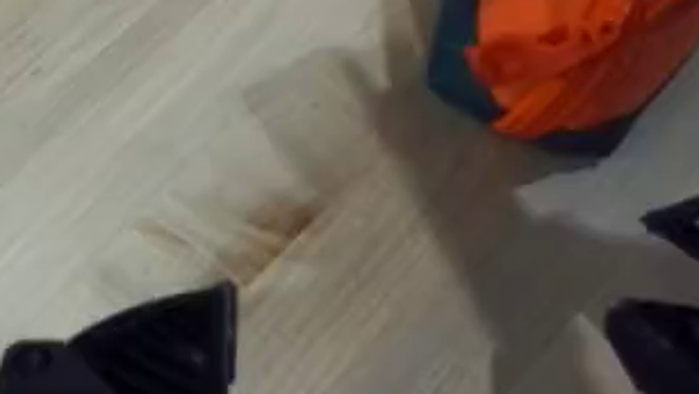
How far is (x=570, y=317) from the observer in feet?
1.006

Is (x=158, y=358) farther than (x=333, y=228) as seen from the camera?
No

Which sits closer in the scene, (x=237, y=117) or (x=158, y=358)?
(x=158, y=358)

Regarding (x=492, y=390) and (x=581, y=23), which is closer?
(x=581, y=23)

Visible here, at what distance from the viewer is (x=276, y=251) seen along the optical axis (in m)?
0.297

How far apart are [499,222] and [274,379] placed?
0.103m

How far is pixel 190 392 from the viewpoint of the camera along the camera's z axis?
15.4 cm

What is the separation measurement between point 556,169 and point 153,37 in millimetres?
163

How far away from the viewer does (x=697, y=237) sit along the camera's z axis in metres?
0.236

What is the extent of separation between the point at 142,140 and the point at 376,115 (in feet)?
0.296

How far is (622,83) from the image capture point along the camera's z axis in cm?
28.7

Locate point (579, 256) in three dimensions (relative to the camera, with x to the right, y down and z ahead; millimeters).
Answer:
(83, 22, 317)

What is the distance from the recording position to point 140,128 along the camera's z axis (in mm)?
307

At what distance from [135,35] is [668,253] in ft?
0.713

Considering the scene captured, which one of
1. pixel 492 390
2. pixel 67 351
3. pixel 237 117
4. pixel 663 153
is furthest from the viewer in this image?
pixel 663 153

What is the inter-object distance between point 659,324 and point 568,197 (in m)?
0.137

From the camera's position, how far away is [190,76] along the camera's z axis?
1.046 feet

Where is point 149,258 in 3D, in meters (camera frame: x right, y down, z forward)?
(-0.071, 0.022, 0.288)

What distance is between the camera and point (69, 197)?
29.2 centimetres

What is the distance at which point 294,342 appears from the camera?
286 millimetres

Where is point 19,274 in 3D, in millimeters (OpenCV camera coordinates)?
(-116, 27, 278)

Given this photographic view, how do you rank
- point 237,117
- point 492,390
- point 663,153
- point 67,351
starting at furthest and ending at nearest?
point 663,153 → point 237,117 → point 492,390 → point 67,351

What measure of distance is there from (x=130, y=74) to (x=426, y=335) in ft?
0.487
